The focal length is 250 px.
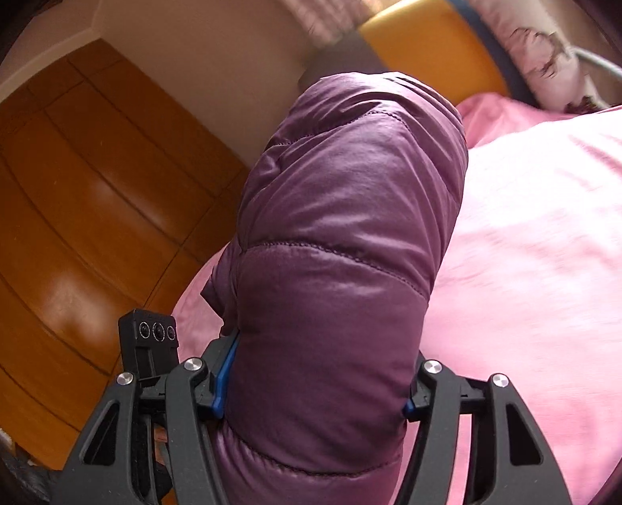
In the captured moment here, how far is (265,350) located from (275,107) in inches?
54.47

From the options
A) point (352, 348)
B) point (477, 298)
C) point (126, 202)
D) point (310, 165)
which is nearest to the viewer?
point (352, 348)

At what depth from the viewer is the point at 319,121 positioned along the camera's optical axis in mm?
105

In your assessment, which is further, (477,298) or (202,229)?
(202,229)

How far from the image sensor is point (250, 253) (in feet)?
0.305

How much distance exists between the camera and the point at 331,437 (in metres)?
0.063

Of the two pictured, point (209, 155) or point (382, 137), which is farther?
point (209, 155)

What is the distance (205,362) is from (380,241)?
0.247ft

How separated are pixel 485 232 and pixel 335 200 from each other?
212 mm

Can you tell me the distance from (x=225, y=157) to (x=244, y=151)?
6.09 inches

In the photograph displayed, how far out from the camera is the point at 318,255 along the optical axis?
3.01 inches

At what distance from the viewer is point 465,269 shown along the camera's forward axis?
19.8cm

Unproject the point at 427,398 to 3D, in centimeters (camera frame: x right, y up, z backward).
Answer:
(3.8, -4.7, -6.3)

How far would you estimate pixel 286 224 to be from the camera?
0.280 feet

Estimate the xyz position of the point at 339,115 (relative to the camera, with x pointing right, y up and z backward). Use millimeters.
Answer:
(13, 63, -100)

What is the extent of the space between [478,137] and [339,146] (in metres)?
0.680

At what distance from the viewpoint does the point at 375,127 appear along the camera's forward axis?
8.9 cm

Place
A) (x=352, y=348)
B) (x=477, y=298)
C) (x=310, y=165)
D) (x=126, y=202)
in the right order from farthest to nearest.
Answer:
(x=126, y=202), (x=477, y=298), (x=310, y=165), (x=352, y=348)

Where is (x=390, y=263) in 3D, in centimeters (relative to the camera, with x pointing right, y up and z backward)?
(2.6, -0.3, -7.6)

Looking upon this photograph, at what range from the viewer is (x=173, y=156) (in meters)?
1.254

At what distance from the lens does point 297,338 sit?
0.073m

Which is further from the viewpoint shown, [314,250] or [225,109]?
[225,109]
